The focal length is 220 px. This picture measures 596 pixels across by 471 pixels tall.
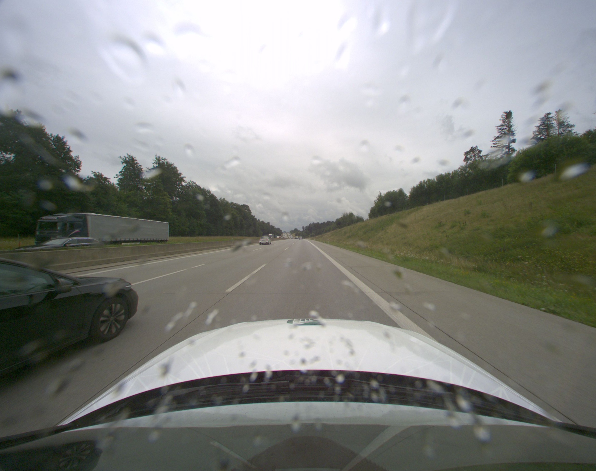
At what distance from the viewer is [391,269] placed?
31.8 ft

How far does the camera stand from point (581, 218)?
34.5ft

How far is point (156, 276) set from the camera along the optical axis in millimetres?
8689

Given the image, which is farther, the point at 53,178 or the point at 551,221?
the point at 53,178

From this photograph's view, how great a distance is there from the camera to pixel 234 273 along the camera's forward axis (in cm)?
919

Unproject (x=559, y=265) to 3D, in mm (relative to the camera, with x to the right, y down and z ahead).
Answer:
(9289, 1129, 8056)

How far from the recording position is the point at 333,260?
44.9 ft

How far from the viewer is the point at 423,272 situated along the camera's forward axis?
890cm

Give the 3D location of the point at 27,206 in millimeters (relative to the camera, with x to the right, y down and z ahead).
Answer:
(-43839, -4299, 35651)

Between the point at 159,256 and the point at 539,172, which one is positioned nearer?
the point at 159,256

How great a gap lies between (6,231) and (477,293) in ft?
191

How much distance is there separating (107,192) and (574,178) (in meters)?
79.0

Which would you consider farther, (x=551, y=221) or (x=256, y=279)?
(x=551, y=221)

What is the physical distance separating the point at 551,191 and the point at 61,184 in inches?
2578

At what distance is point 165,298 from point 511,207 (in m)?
23.2

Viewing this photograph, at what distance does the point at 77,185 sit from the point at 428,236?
58.7m

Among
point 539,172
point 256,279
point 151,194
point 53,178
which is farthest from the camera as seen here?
point 151,194

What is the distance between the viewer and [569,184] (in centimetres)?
1637

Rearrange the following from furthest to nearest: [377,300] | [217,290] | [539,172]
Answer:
[539,172]
[217,290]
[377,300]

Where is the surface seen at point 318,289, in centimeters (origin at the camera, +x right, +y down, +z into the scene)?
(45, 155, 634)

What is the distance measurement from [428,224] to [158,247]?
26.9 metres

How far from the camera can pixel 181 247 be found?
2077 cm

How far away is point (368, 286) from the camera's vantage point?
21.7ft
